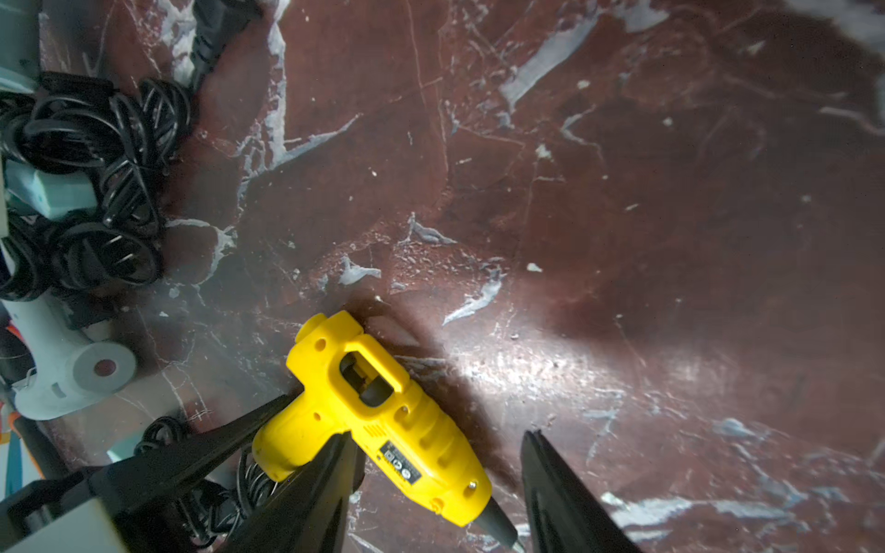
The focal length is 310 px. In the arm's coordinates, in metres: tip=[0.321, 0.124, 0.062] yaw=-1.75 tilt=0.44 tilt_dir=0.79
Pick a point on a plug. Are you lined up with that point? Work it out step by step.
Plug: at (228, 21)
Going straight down, the gripper lands at: (478, 365)
Gap right in the picture ~ -0.112 m
Gap up in the picture ~ 0.139 m
Picture right, in the arm's axes = (cos(yaw), sin(yaw)) = (cos(-1.75), sin(-1.75)) = (-0.178, -0.984)
Picture up, in the arm's axes = (-sin(yaw), cos(yaw)) = (0.984, -0.178)
Move = gap right * picture right + gap up * picture up = -0.112 * (-0.178, -0.984) + 0.139 * (0.984, -0.178) = (0.157, 0.085) m
Target = tip + move = (0.321, 0.124) + (0.157, 0.085) = (0.478, 0.209) m
Length of the move = sqrt(0.157**2 + 0.085**2) = 0.179 m
Lined up (within 0.02 m)? 0.179 >= 0.02, so no
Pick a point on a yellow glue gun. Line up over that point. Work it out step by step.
Yellow glue gun: at (361, 396)
Going straight down, the gripper lands at: (478, 365)
Gap right in the picture ~ -0.048 m
Gap up in the picture ~ -0.013 m
Picture right, in the arm's axes = (cos(yaw), sin(yaw)) = (cos(-1.75), sin(-1.75)) = (-0.178, -0.984)
Picture up, in the arm's axes = (-sin(yaw), cos(yaw)) = (0.984, -0.178)
Move = gap right * picture right + gap up * picture up = -0.048 * (-0.178, -0.984) + (-0.013) * (0.984, -0.178) = (-0.004, 0.050) m
Target = tip + move = (0.321, 0.124) + (-0.004, 0.050) = (0.317, 0.174) m
Length of the move = sqrt((-0.004)**2 + 0.050**2) = 0.050 m
Lined up already (within 0.02 m)? 0.050 >= 0.02, so no
